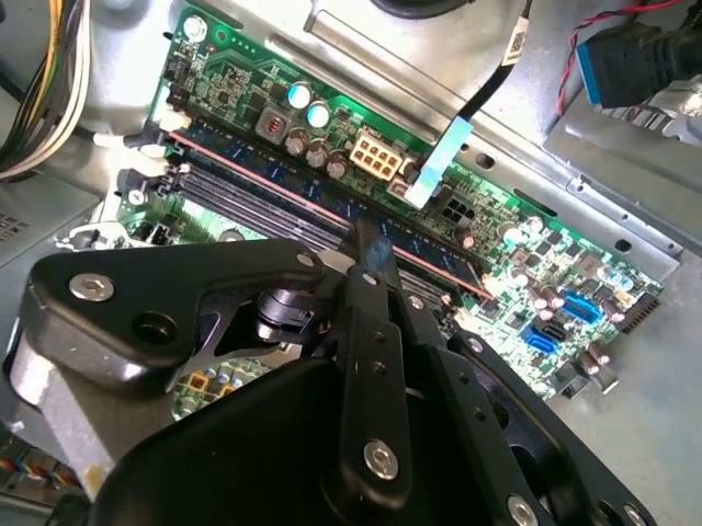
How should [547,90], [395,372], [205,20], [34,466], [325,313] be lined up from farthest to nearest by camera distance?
[34,466] > [547,90] > [205,20] > [325,313] > [395,372]

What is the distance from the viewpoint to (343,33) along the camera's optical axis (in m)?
0.169

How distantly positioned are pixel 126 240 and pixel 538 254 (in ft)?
0.599

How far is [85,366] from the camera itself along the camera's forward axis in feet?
0.210

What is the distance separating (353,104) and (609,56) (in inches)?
3.43

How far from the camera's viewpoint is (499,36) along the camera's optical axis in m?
0.170

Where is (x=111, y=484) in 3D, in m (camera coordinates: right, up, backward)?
(-0.029, -0.027, -0.051)

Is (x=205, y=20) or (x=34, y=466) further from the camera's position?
(x=34, y=466)

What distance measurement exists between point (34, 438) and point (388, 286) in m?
0.089

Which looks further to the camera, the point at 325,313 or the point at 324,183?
the point at 324,183

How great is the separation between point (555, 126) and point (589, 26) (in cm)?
4.6

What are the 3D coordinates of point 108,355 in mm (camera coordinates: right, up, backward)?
(-35, -14, -62)

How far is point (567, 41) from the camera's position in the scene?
0.170 meters

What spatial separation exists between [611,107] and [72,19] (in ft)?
0.621

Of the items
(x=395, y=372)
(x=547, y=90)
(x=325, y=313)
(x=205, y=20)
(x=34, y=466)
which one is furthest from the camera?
(x=34, y=466)

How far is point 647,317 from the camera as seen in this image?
21.5 cm

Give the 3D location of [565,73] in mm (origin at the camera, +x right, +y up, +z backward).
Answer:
(87, 76, -173)

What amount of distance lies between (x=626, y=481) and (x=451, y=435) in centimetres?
17.0

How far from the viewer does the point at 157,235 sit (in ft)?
0.608

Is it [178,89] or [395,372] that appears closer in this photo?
[395,372]

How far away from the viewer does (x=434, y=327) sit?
118mm

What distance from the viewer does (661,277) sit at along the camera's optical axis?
214 mm

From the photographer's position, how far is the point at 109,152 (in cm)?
18.6
